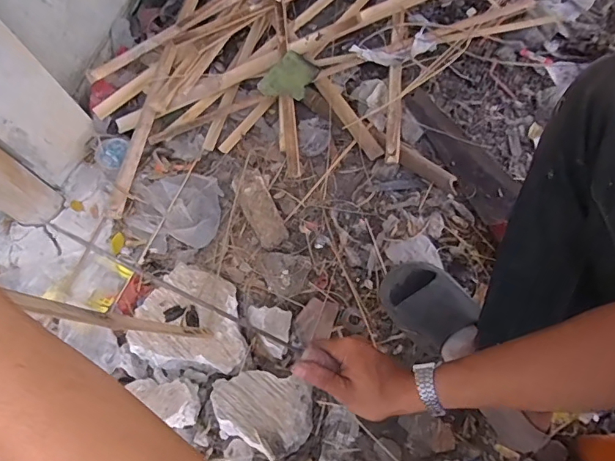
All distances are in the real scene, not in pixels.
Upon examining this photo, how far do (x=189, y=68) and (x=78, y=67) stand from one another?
0.244 m

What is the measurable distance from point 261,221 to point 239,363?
0.837 feet

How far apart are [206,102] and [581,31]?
810mm

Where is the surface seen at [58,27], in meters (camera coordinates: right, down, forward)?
(-0.509, -0.416, 0.981)

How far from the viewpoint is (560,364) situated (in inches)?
16.30

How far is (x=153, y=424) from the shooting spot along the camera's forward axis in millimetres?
227

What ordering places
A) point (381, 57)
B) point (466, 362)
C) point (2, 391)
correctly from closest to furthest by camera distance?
1. point (2, 391)
2. point (466, 362)
3. point (381, 57)

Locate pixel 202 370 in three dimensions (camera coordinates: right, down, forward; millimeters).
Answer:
(-189, 253, 851)

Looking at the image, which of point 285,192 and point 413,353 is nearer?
point 413,353

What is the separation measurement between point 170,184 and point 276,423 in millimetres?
530

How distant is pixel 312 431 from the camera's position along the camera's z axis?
29.51 inches

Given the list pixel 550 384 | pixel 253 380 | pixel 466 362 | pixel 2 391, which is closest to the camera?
pixel 2 391

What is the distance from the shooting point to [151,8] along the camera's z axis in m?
1.156

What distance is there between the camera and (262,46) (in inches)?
41.84

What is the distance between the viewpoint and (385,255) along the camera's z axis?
2.762 ft

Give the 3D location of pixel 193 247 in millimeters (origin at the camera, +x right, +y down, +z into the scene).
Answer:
(-224, 34, 932)

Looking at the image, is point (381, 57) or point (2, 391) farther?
point (381, 57)

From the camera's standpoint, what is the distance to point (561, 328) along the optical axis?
42.1 centimetres

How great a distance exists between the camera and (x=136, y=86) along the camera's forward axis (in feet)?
3.498

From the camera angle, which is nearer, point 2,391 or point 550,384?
point 2,391

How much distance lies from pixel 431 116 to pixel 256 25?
17.24 inches

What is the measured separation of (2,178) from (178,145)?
0.338m

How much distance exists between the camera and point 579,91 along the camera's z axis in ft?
1.510
